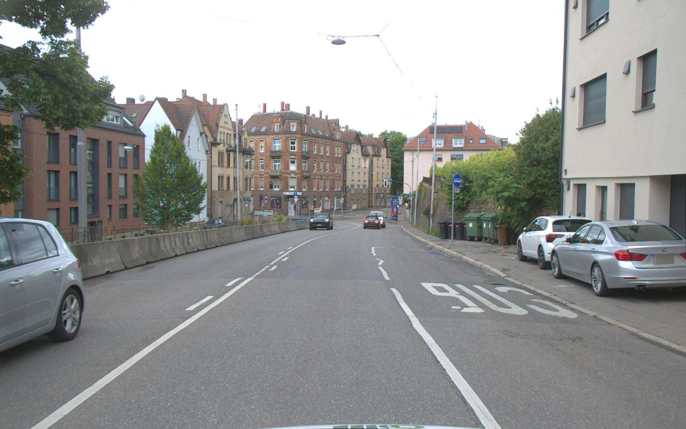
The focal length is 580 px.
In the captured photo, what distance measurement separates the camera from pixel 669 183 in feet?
47.7

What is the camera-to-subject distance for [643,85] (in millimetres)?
15288

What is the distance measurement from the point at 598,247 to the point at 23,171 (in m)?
14.3

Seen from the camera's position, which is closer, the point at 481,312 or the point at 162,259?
the point at 481,312

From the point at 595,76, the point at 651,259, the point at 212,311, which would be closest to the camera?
the point at 212,311

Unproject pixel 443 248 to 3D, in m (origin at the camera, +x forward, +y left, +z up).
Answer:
(25.91, -4.29, -1.59)

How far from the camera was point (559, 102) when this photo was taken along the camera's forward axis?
24.5 metres

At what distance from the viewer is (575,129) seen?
20.0 meters

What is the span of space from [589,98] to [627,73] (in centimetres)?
323

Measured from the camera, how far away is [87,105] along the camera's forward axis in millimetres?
15772

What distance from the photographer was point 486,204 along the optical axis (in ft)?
107

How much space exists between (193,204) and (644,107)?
27.9 meters

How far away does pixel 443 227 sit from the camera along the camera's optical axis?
34391mm

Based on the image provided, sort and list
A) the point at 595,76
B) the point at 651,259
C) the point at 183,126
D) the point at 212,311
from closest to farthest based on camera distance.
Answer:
1. the point at 212,311
2. the point at 651,259
3. the point at 595,76
4. the point at 183,126

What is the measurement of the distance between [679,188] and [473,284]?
599cm

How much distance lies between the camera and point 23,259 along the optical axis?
593 centimetres

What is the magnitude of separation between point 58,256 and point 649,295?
10.0m

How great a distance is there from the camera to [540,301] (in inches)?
415

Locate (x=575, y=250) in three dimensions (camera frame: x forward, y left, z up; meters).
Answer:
(13.02, -5.13, -0.84)

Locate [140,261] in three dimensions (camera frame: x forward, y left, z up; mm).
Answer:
(17337, 6253, -1448)

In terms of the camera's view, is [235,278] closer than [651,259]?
No

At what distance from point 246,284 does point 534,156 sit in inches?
590
